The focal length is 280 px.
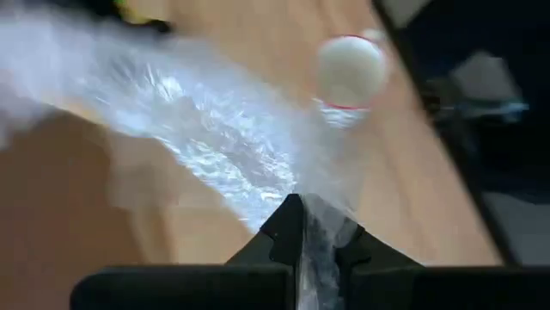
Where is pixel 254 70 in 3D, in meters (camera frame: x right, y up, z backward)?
(-0.033, 0.128, -0.410)

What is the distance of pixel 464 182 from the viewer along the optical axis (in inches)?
13.80

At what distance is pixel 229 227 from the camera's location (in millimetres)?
369

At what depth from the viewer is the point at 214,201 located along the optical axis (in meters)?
0.378

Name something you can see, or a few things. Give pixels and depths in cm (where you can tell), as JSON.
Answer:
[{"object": "mug", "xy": [351, 73], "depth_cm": 39.4}, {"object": "wrap", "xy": [223, 129]}]

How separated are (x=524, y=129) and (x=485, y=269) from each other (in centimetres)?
43.9

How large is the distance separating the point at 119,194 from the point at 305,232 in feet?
1.253

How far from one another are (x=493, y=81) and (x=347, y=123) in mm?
205

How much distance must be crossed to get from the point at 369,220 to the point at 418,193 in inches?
2.78

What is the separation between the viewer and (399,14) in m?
0.405

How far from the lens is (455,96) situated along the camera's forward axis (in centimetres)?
37.3

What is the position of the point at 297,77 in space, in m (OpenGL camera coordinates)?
(0.029, 0.114, -0.401)

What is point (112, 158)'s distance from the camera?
1.328 feet

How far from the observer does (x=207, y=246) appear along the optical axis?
0.367 meters

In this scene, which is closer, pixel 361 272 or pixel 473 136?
pixel 361 272

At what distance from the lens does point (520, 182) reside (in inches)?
13.69
